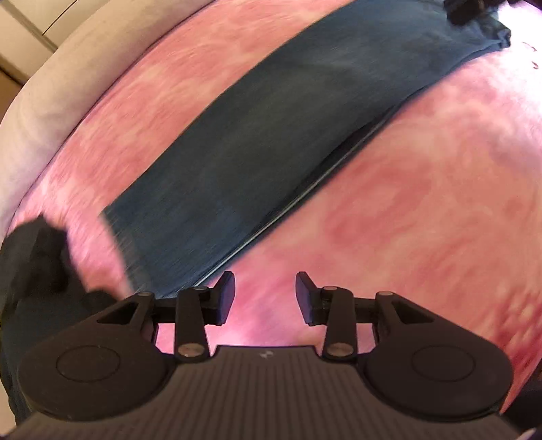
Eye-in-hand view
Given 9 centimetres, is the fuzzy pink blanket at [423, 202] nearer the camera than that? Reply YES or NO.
NO

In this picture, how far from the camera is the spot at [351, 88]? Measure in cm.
24.9 centimetres

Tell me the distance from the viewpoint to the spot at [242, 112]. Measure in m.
0.277 metres

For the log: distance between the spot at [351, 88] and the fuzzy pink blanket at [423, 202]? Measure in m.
0.151 metres

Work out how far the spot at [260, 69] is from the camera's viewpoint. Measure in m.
0.295 metres

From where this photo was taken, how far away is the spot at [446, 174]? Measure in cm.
19.2 centimetres

